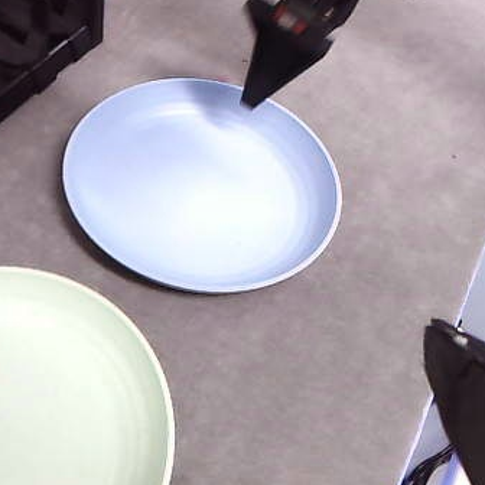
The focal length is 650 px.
[request] To move the green plate at (65,464) closer to the middle of the picture, which way would it have to go, left or right?
[reply] right
[request] Suppose a half-photo thumbnail must exclude the part of the green plate at (65,464). Which half, left or right, should it show?
[reply] right
